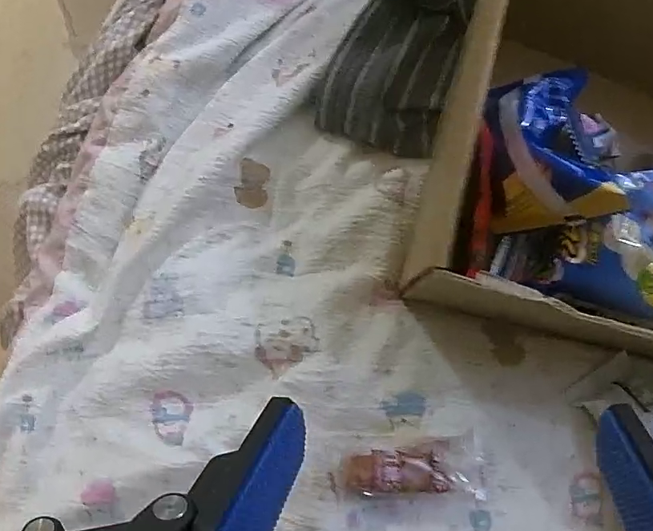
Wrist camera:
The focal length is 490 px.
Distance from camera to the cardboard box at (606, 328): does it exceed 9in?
No.
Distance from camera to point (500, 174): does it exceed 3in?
Yes.
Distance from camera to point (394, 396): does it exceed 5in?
Yes.
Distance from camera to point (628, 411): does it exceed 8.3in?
No.
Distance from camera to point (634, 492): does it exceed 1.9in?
Yes.
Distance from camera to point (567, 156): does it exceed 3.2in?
Yes.
